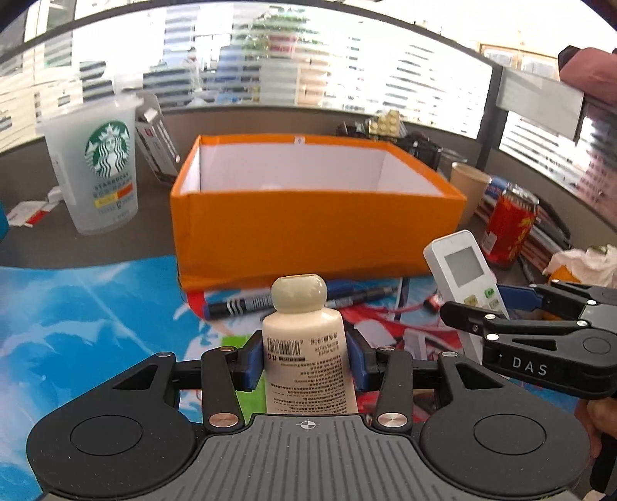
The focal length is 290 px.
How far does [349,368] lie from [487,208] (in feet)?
1.68

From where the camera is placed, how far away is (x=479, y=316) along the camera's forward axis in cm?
16.6

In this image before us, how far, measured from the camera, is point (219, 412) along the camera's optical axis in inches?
2.46

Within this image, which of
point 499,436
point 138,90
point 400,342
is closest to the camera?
point 499,436

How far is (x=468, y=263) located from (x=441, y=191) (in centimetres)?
13.2

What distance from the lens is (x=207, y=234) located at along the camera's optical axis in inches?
8.94

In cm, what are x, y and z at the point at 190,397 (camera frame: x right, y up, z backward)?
(-8.7, -9.6, -18.1)

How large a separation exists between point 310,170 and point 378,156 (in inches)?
4.37

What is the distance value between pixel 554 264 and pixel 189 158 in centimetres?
44.8

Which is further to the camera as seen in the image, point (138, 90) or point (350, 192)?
point (138, 90)

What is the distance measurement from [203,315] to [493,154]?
0.73 m

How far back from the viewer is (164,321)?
0.761ft

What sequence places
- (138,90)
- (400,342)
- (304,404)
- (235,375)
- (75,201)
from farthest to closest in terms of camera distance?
1. (138,90)
2. (75,201)
3. (400,342)
4. (304,404)
5. (235,375)

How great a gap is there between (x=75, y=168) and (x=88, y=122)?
0.203ft

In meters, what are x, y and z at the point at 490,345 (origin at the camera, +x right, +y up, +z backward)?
(0.099, -0.044, -0.132)

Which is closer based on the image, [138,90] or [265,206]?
[265,206]

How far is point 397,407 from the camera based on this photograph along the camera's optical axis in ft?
0.21

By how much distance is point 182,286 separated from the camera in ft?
0.84

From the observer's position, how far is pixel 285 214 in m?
0.23

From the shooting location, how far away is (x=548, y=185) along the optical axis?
44.1 centimetres

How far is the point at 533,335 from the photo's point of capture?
125 mm

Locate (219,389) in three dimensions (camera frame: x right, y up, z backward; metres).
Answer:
(-0.025, -0.035, -0.073)

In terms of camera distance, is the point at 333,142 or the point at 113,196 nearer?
the point at 113,196
